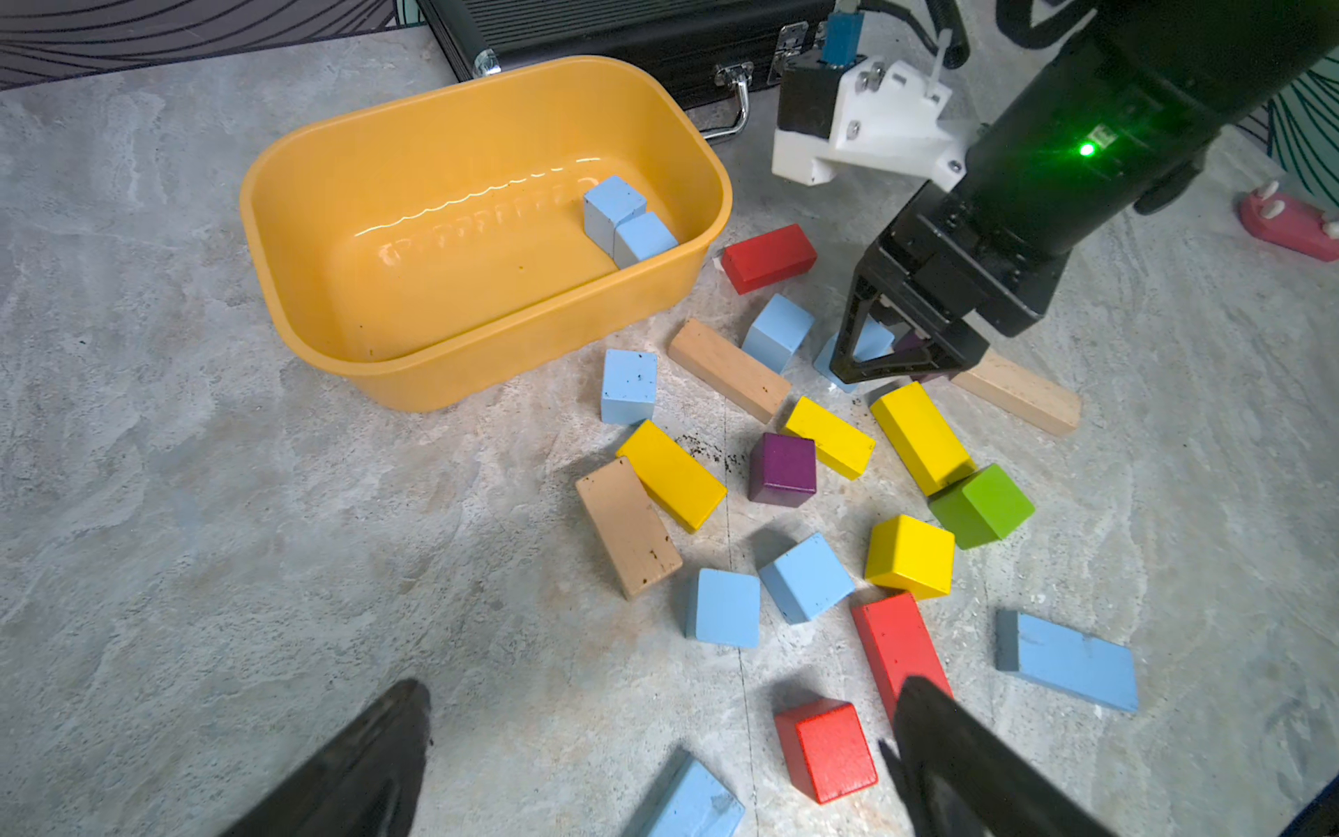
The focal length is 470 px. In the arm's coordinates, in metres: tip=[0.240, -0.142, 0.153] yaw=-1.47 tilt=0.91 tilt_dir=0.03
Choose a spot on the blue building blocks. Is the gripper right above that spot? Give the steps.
Blue building blocks: pixel (724, 607)
Spot straight below the gripper: (636, 672)
Offset right in the image ≈ 0.039 m
Offset up in the image ≈ 0.025 m
Image right, in the arm's axes = (cos(yaw), sin(yaw)) = (cos(-1.47), sin(-1.47)) = (0.101, -0.995)
Image up, in the arm's axes = (-sin(yaw), cos(yaw)) = (0.995, 0.101)
Move = offset right * image right + offset up * image up = 0.039 * (0.101, -0.995) + 0.025 * (0.995, 0.101) = (0.029, -0.036) m
Target = tip + move = (0.240, -0.142) + (0.029, -0.036) = (0.269, -0.178) m
Distance to move = sqrt(0.029^2 + (-0.036)^2) = 0.046 m
Lined up (within 0.02 m)? 0.046 >= 0.02, so no
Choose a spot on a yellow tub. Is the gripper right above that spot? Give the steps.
Yellow tub: pixel (464, 377)
Spot straight below the gripper: (636, 672)
Offset right in the image ≈ -0.092 m
Offset up in the image ≈ 0.130 m
Image right, in the arm's axes = (cos(yaw), sin(yaw)) = (cos(-1.47), sin(-1.47)) = (0.101, -0.995)
Image up, in the arm's axes = (-sin(yaw), cos(yaw)) = (0.995, 0.101)
Move = offset right * image right + offset up * image up = -0.092 * (0.101, -0.995) + 0.130 * (0.995, 0.101) = (0.120, 0.105) m
Target = tip + move = (0.240, -0.142) + (0.120, 0.105) = (0.360, -0.037) m
Distance to move = sqrt(0.120^2 + 0.105^2) = 0.159 m
Lined up (within 0.02 m)? 0.159 >= 0.02, so no
